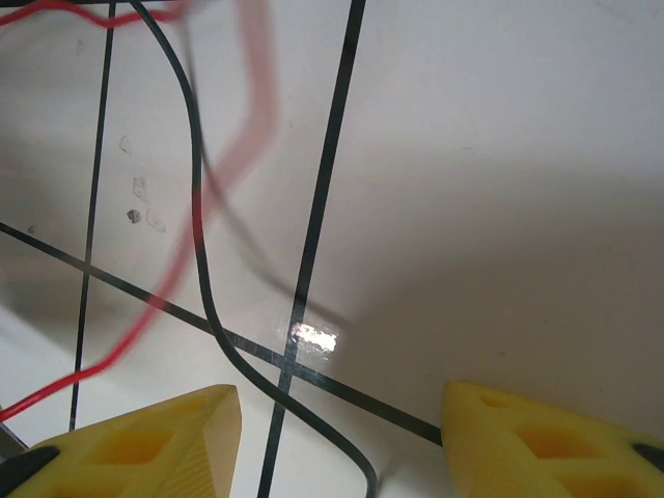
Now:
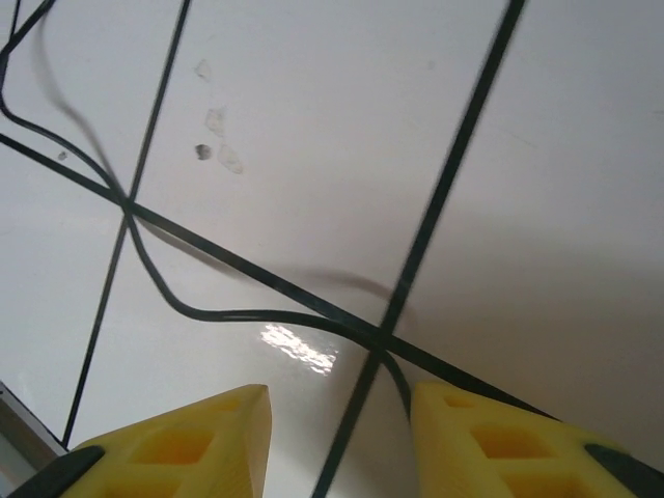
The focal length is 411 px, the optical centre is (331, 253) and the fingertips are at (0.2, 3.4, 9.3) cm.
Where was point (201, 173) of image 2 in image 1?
[136, 235]
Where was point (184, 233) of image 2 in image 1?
[131, 289]
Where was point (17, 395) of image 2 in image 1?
[11, 430]
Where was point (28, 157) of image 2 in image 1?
[4, 232]
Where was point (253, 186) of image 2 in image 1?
[175, 242]
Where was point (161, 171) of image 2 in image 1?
[106, 236]
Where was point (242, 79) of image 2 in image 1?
[155, 150]
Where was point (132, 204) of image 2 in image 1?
[88, 267]
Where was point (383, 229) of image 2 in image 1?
[278, 272]
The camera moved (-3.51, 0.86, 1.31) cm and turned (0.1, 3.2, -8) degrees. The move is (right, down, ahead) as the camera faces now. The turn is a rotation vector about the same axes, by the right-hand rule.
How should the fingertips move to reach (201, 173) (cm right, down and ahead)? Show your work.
Same point in image 1: (136, 235)
Lens distortion: small
With the camera's turn undone = (136, 235) rotated by (-0.1, -3.2, 8) degrees = (112, 206)
Shift in x = 112 − 201 = -89 px
Pixels from centre = 112 − 331 = -219 px
Depth = (focal length × move right − pixels from centre × move ahead) / shift = (411 × (-3.51) − (-219) × 1.31) / (-89) = (-1442.61 − (-286.89)) / (-89) = -1155.72 / (-89) = 13.0 cm
Right of the camera = (x − centre x) × depth / focal length = (201 − 331) × 13.0 / 411 = -4.1 cm
Down from the camera = (y − centre y) × depth / focal length = (173 − 253) × 13.0 / 411 = -2.5 cm
From the fingertips = (right, down, depth) − fingertips = (-4.1, -2.5, 13.0) − (0.2, 3.4, 9.3) = (-4.3, -5.9, 3.7) cm
If I closed now, would that point be between the fingertips? no
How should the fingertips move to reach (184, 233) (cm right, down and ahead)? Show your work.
Same point in image 1: (131, 289)
Lens distortion: small
With the camera's turn undone = (131, 289) rotated by (-0.1, -3.2, 8) degrees = (99, 260)
Shift in x = 99 − 184 = -85 px
Pixels from centre = 99 − 331 = -232 px
Depth = (focal length × move right − pixels from centre × move ahead) / shift = (411 × (-3.51) − (-232) × 1.31) / (-85) = (-1442.61 − (-303.92)) / (-85) = -1138.69 / (-85) = 13.4 cm
Right of the camera = (x − centre x) × depth / focal length = (184 − 331) × 13.4 / 411 = -4.8 cm
Down from the camera = (y − centre y) × depth / focal length = (233 − 253) × 13.4 / 411 = -0.7 cm
From the fingertips = (right, down, depth) − fingertips = (-4.8, -0.7, 13.4) − (0.2, 3.4, 9.3) = (-5.0, -4.1, 4.1) cm
If I closed now, would that point be between the fingertips? no
